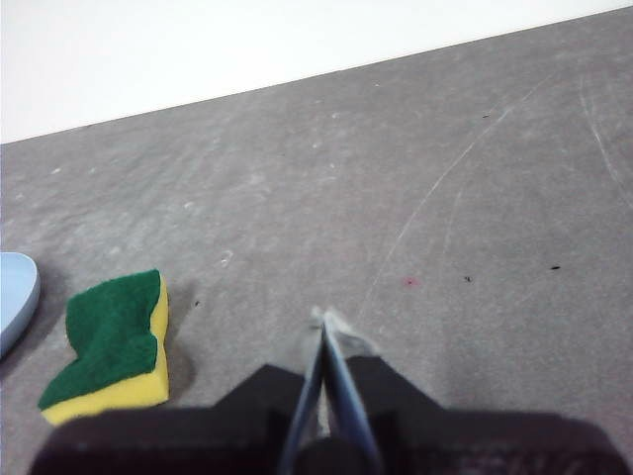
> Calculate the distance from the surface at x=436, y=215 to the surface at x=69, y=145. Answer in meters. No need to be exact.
0.67
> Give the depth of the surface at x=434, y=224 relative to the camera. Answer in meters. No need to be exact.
0.34
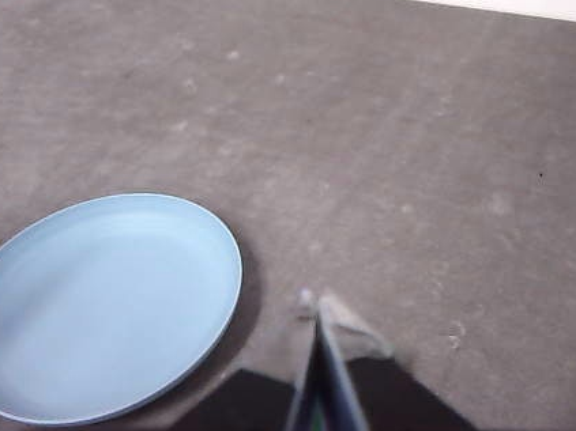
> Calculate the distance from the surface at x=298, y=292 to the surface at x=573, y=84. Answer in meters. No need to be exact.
0.37
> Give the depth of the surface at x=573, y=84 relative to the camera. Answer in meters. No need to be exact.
0.61
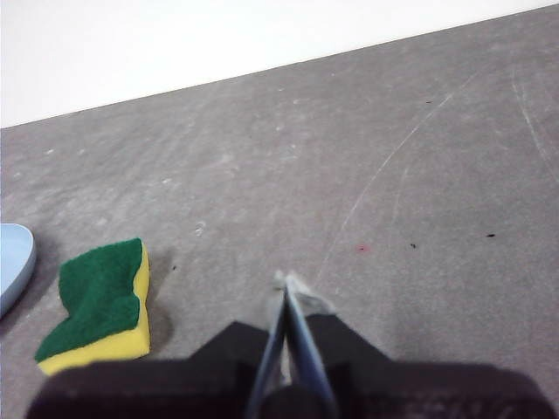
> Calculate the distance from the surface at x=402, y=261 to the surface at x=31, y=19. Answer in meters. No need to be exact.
0.83
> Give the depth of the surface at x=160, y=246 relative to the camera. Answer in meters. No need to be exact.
0.37
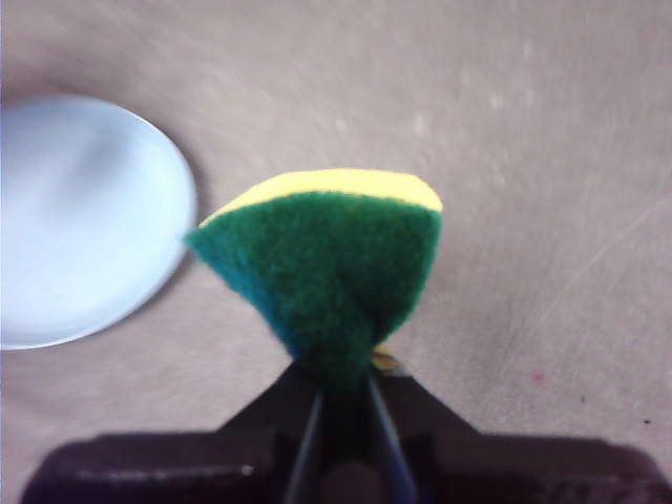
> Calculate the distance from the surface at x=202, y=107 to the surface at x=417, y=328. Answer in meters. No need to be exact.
0.27
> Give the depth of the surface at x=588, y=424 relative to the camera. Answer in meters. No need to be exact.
0.36
